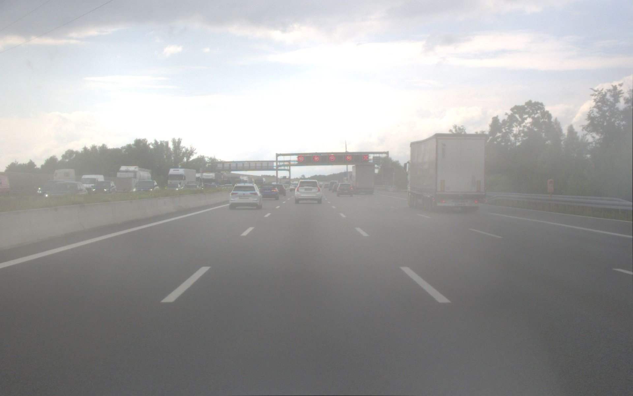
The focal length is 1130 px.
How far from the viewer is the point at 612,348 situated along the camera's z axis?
10328mm

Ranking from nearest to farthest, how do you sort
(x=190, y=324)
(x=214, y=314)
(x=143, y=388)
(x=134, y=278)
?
(x=143, y=388), (x=190, y=324), (x=214, y=314), (x=134, y=278)

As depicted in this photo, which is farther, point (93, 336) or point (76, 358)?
point (93, 336)

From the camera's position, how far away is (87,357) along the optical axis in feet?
32.2

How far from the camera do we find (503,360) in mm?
9513

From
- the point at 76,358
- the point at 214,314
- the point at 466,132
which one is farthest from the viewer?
the point at 466,132

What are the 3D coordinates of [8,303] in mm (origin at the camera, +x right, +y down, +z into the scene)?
(-3855, 1372, 14210)

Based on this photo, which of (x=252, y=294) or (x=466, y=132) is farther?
(x=466, y=132)

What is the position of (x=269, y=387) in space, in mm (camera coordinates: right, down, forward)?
(-329, 1416, 8317)

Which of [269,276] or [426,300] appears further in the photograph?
[269,276]

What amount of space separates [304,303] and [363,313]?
4.26 ft

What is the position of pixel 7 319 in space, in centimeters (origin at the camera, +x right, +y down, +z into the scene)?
(-333, 136, 1228)

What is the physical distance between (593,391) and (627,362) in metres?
1.31

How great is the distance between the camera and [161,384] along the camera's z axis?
8458 millimetres

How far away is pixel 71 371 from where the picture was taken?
898cm

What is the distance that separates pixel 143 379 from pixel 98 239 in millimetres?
20217

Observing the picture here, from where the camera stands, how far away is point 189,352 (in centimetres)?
991

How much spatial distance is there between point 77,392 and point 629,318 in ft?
22.8

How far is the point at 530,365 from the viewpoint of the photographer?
9.44m

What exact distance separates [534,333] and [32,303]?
6.27 m

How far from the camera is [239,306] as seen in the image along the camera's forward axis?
1363 cm

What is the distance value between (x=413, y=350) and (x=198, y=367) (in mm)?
2082

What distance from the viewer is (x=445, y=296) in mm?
14994
